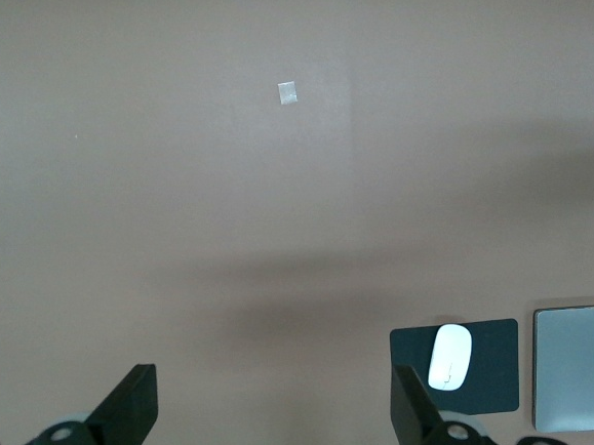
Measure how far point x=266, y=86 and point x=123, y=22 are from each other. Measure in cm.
That's roughly 22.5 cm.
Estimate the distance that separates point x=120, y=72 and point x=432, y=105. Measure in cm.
They're about 46.3 cm apart.
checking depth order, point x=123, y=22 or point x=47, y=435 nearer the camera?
Point x=47, y=435, by the look of it.
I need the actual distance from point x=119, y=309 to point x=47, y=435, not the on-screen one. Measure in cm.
My estimate is 58.8 cm.
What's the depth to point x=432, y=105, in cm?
58.3 cm or so.
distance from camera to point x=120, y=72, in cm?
It's 58.6 cm away.
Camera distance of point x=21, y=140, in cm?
It's about 60.4 cm away.
